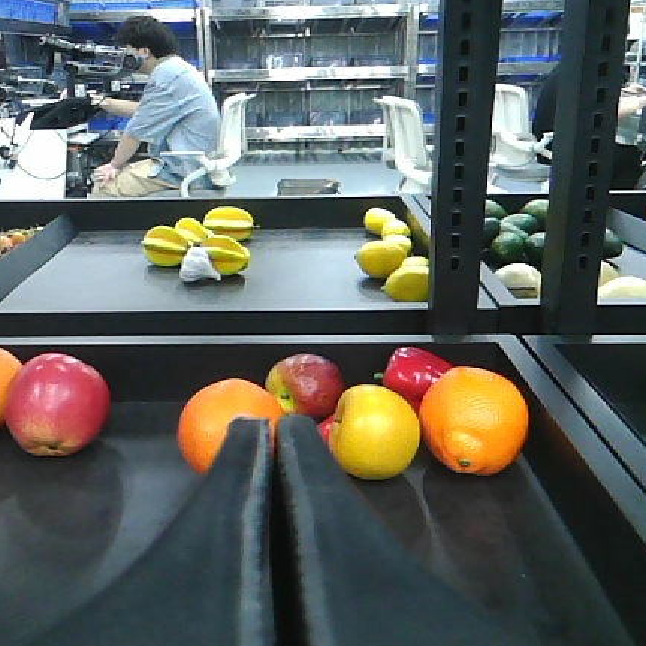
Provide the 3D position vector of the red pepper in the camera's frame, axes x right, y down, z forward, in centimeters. (14.5, 7.9, 74.4)
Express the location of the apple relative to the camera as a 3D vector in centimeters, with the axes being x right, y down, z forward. (-19.4, 10.0, 67.8)
